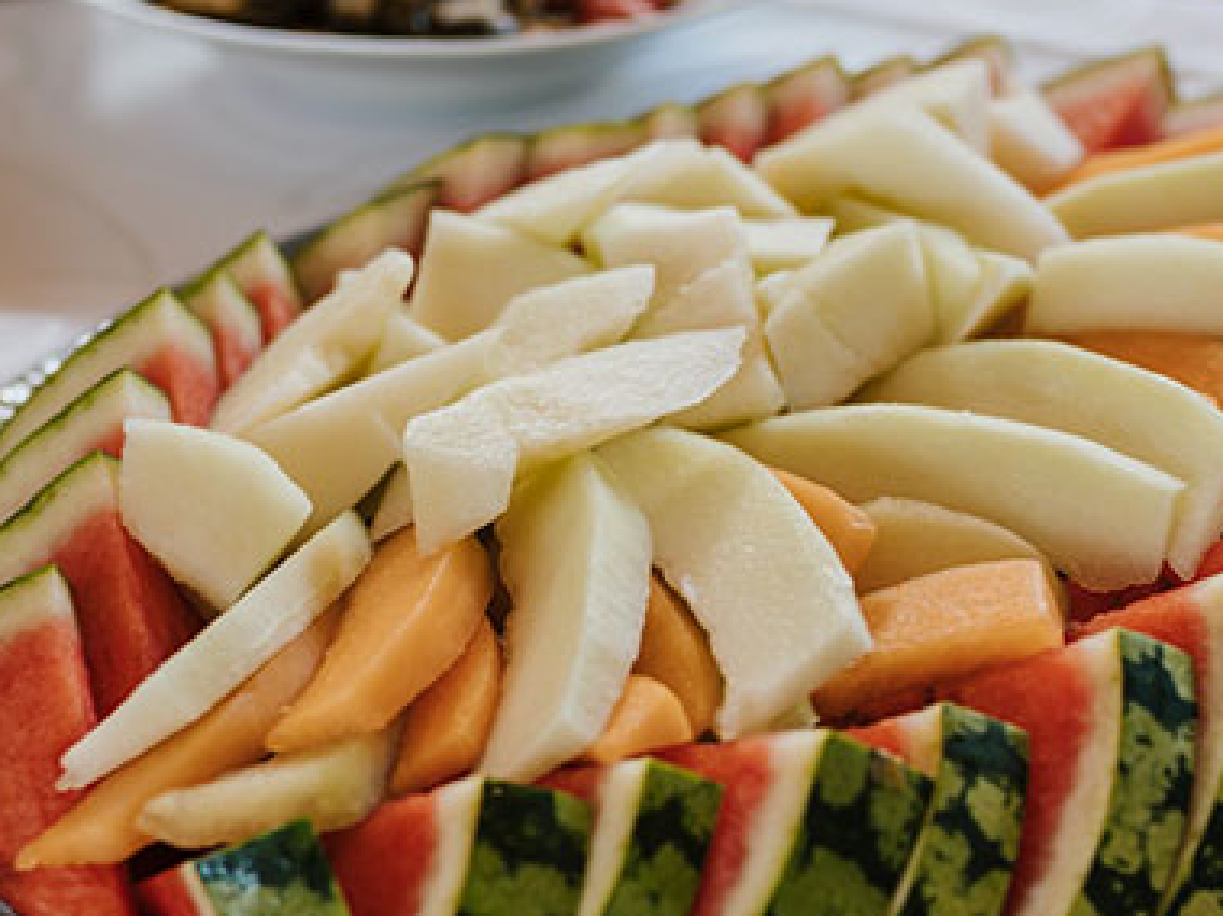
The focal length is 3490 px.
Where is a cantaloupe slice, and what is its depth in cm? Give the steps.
Location: (175, 762)
Edges: (24, 872), (327, 646)
Span in pixels = sqrt((327 - 24)^2 + (872 - 646)^2) = 378 px
Physical span ≈ 9.2 cm
Depth = focal length * physical span / span in pixels = 3490 * 9.2 / 378 = 84.9 cm
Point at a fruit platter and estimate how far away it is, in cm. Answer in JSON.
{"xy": [769, 640], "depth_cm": 84.6}
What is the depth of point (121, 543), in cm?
89.3
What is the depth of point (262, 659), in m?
0.86
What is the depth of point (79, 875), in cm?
83.6
